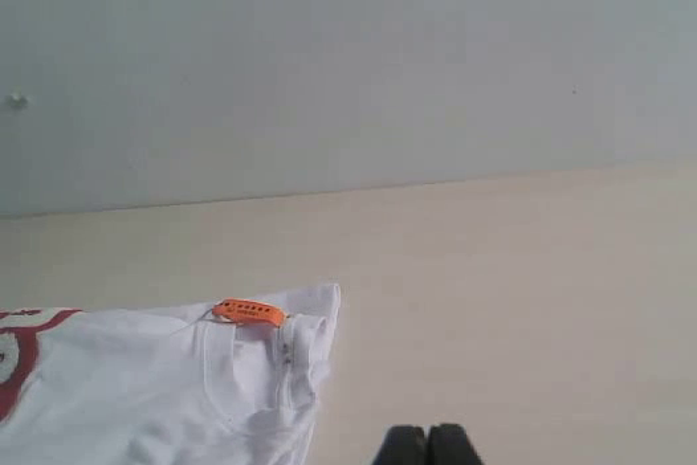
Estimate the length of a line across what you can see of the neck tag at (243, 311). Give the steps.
Actual size ≈ 5.4 cm
Endpoints: (212, 309), (287, 316)
Size in pixels = √((287 - 212)² + (316 - 309)²) = 75 px
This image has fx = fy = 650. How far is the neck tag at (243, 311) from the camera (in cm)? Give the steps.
Distance from the camera = focal length × actual size / size in pixels = 650 × 5.4 / 75 = 46.8 cm
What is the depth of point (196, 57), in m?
0.602
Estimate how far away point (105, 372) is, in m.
0.420
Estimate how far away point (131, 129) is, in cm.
65.7
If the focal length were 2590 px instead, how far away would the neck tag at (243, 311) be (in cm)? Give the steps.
Distance from the camera = focal length × actual size / size in pixels = 2590 × 5.4 / 75 = 186.5 cm
